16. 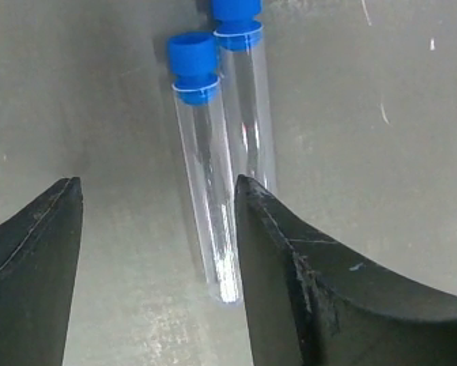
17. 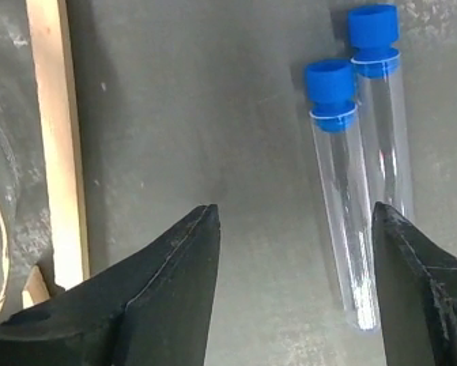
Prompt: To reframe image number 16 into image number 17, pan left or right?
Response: left

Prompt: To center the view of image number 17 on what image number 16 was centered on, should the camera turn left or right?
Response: right

